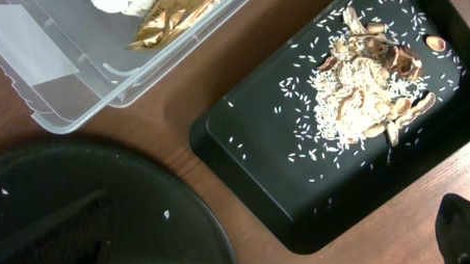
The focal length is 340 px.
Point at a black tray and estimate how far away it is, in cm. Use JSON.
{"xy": [309, 196], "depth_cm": 38.2}
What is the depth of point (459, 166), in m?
0.370
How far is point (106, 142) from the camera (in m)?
0.379
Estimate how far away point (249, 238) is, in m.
0.398
